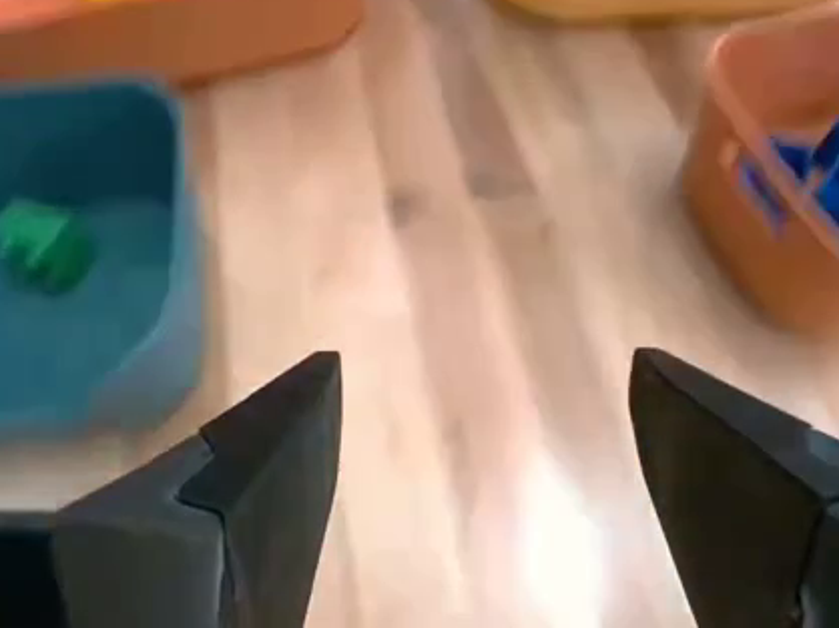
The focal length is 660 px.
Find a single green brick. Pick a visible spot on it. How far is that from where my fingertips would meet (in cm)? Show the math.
Where the fingertips would meet: at (483, 383), depth: about 10.9 cm
Single green brick: at (39, 241), depth: about 29.3 cm
Forward = object depth - fingertip depth = 29.3 - 10.9 = 18.4 cm
Right of the fingertips: about -18.3 cm
Down from the fingertips: about -3.2 cm
Total distance = sqrt(forward^2 + right^2 + down^2) = sqrt(18.4^2 + (-18.3)^2 + (-3.2)^2) = 26.1 cm
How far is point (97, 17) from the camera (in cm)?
33.0
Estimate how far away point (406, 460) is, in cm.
28.0
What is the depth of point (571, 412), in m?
0.29
